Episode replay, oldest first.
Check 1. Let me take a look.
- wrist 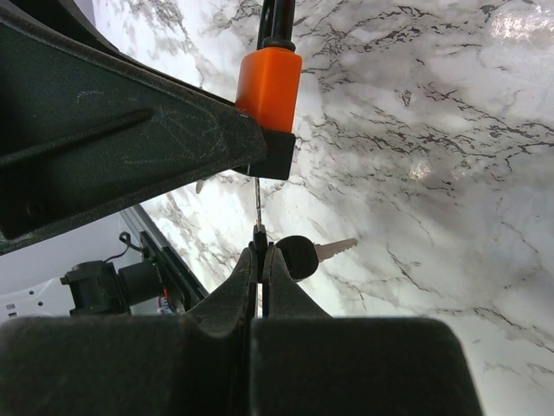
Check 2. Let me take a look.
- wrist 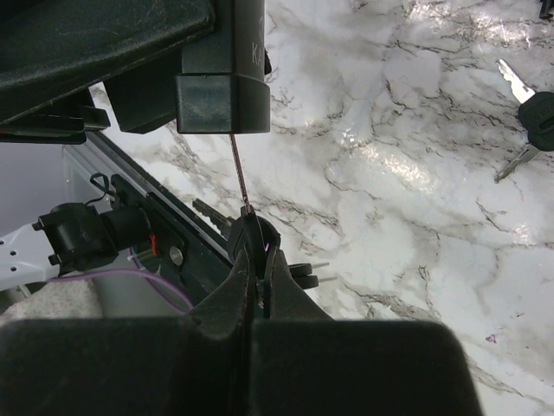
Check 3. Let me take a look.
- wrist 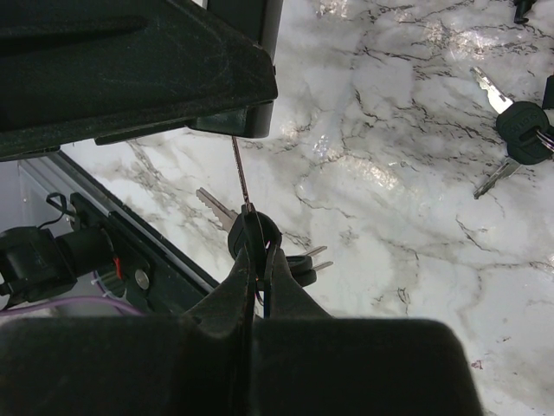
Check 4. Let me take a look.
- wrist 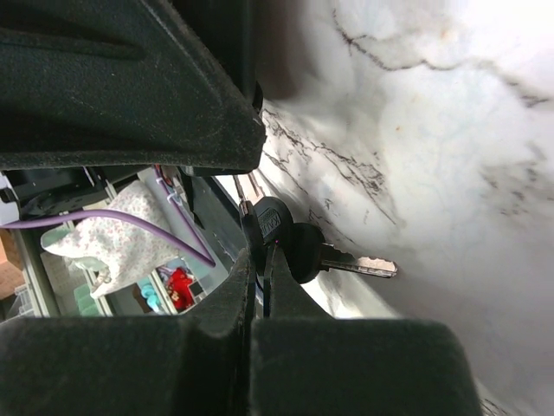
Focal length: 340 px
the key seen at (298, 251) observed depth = 146 millimetres.
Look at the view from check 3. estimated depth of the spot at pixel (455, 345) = 33 millimetres.
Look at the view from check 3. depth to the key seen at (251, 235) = 142 millimetres.
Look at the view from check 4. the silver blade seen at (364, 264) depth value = 126 millimetres.
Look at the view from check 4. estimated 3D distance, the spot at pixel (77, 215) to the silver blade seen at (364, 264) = 303 millimetres.
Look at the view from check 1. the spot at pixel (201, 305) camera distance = 87 millimetres.
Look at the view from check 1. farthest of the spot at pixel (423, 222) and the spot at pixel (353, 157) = The spot at pixel (353, 157).
